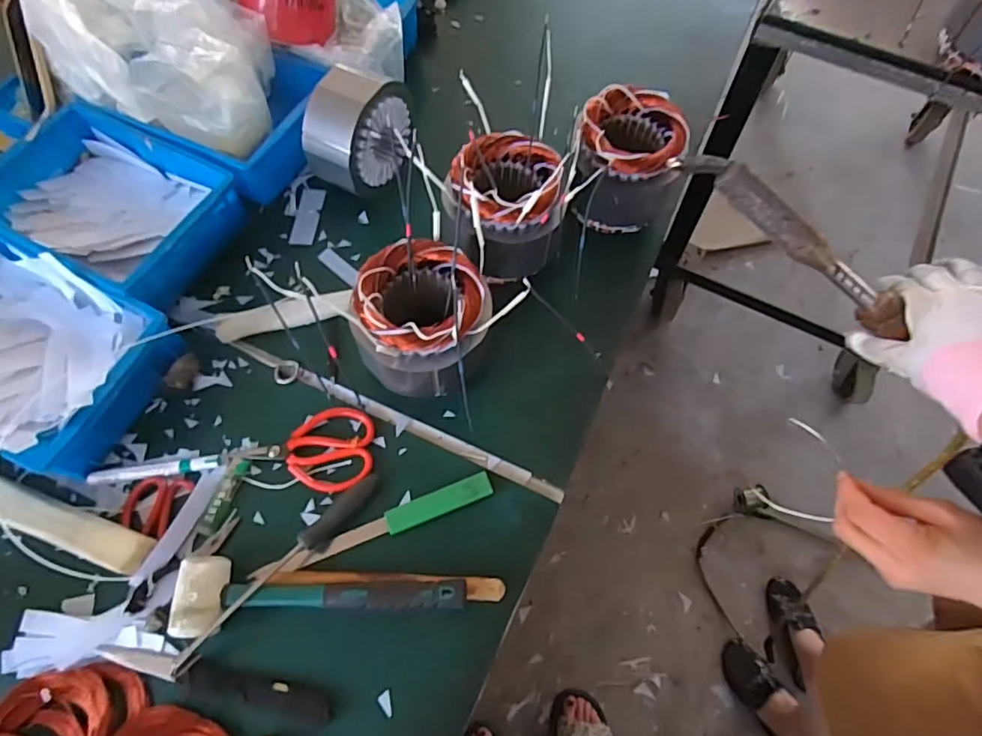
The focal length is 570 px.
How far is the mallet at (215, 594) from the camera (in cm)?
57.0
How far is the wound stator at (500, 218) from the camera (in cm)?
69.0
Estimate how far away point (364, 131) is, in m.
0.72
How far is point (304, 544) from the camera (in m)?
0.57
